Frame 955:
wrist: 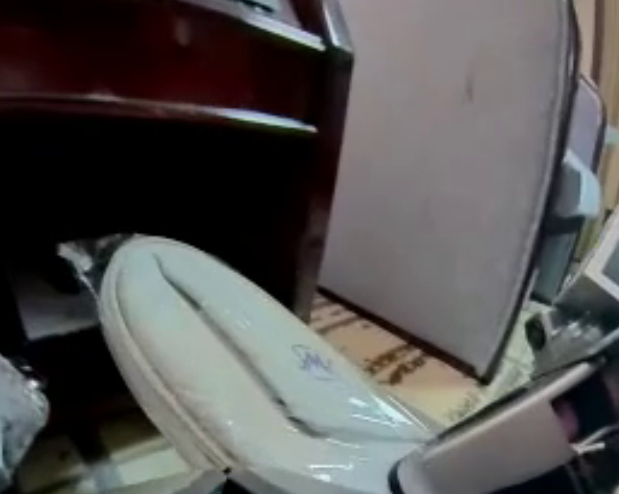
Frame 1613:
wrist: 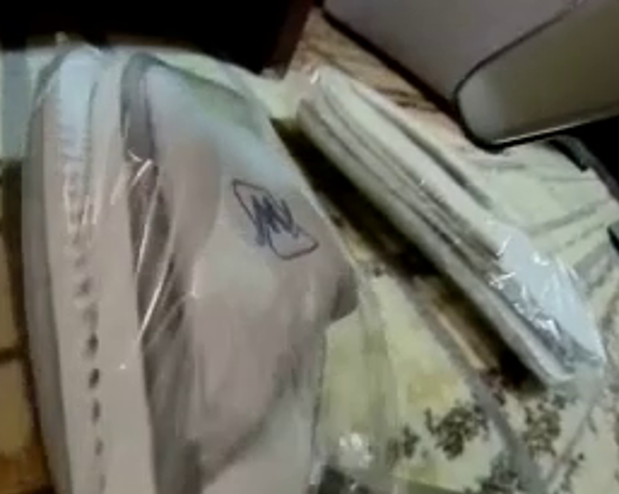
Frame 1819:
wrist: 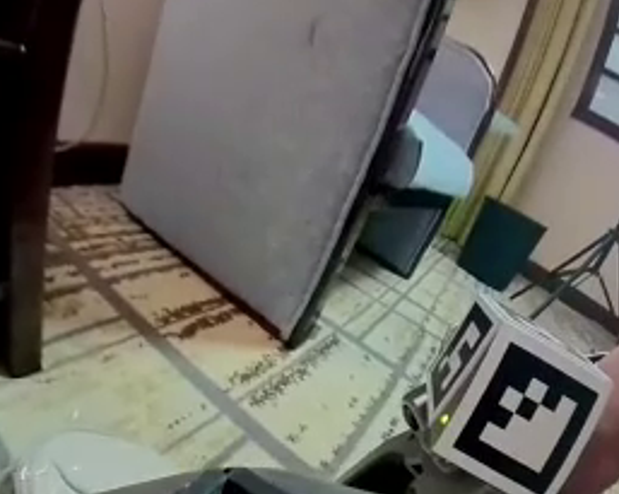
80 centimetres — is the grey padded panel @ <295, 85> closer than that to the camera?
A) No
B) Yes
B
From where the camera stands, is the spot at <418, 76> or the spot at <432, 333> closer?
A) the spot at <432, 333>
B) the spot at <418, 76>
B
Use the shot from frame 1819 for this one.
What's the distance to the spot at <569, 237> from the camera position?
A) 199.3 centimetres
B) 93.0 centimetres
A
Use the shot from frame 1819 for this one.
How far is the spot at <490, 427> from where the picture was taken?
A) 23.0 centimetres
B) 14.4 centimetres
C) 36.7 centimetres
B
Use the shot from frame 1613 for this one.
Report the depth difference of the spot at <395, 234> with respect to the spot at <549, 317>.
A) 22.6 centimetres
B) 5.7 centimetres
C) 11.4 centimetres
B
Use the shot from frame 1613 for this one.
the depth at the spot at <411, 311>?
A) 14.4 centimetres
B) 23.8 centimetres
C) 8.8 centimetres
B
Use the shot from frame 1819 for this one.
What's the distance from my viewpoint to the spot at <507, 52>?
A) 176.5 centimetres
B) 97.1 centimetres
A
